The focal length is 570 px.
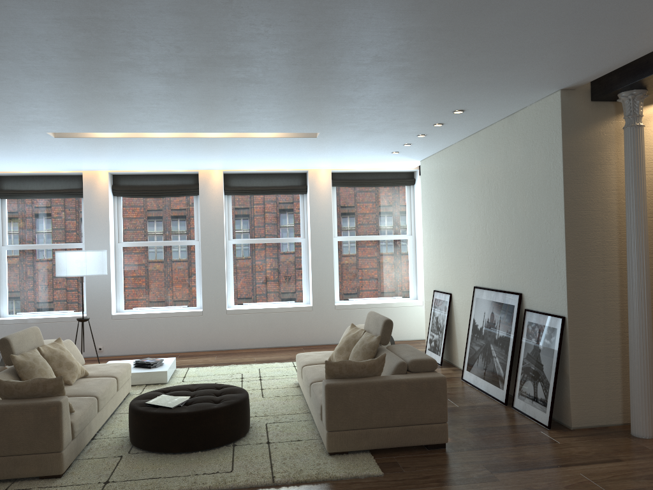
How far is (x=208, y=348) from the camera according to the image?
9423mm

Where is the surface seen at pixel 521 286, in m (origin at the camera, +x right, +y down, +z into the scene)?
(2.00, 0.42, 5.79)

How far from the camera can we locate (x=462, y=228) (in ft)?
24.1

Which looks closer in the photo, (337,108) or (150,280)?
(337,108)

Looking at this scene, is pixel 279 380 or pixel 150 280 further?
pixel 150 280

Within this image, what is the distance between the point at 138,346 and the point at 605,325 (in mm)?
7048

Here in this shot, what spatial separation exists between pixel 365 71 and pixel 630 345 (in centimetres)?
318

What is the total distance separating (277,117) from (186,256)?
184 inches

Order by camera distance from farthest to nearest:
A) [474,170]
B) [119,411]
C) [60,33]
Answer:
1. [474,170]
2. [119,411]
3. [60,33]

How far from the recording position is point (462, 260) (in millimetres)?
7367

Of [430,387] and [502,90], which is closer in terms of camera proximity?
[430,387]

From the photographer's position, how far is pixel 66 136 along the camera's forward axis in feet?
21.1

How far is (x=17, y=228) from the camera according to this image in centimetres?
936

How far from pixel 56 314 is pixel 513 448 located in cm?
772

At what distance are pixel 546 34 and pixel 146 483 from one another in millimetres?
4098

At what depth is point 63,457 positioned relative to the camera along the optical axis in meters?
4.17

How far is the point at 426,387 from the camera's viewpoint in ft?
14.9

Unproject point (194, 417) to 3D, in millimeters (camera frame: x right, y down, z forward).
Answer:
(-1070, 1402, 4595)

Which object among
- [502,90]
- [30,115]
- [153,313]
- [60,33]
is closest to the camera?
[60,33]

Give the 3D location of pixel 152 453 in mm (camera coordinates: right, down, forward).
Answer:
(-1419, 1699, 4600)

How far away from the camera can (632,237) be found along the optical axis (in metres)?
4.75

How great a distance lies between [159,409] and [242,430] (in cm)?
73

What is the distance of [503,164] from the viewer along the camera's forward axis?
20.1 ft
